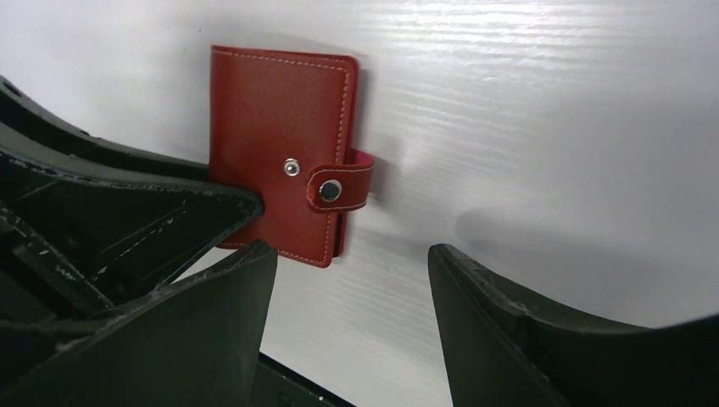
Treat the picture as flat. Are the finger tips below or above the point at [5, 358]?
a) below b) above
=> b) above
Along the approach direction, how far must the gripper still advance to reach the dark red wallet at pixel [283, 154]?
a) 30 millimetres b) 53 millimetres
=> b) 53 millimetres
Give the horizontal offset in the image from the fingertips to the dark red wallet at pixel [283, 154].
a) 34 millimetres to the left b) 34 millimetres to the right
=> a) 34 millimetres to the left
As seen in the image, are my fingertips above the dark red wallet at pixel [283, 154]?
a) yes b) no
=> b) no
